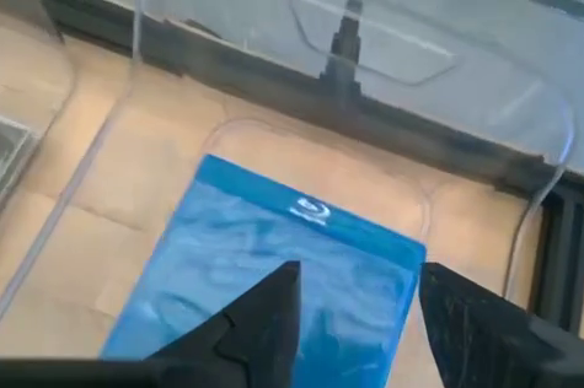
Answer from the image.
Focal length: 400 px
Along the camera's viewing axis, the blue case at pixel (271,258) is 19.7 cm out.
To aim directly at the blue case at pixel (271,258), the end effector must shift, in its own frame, down.
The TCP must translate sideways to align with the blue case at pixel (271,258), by 3.5 cm left.
